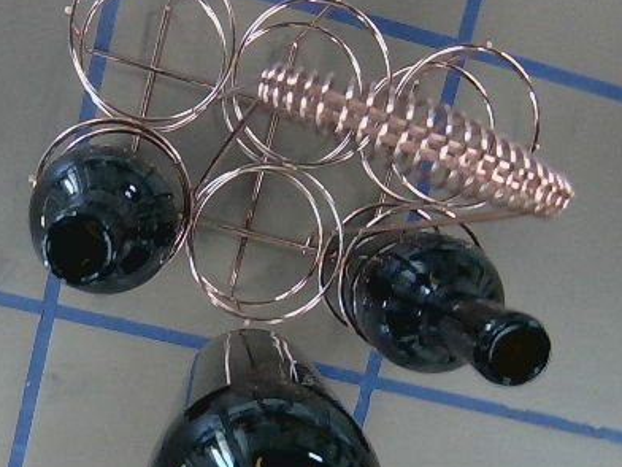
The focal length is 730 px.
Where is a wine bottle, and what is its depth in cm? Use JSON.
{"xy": [103, 215], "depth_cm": 25.7}
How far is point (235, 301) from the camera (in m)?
0.516
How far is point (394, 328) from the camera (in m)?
0.358
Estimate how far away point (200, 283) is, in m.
0.501
